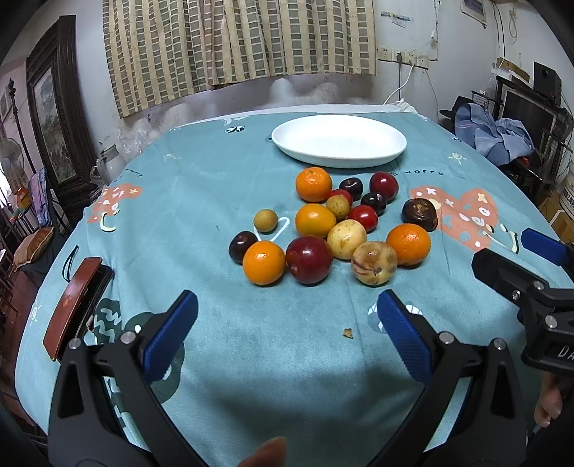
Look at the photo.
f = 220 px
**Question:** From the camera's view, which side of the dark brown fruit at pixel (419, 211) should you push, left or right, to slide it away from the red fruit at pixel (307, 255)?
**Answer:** left

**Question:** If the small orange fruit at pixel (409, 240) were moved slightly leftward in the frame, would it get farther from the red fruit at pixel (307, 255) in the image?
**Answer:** no

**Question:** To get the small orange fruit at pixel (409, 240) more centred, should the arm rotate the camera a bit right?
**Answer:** yes

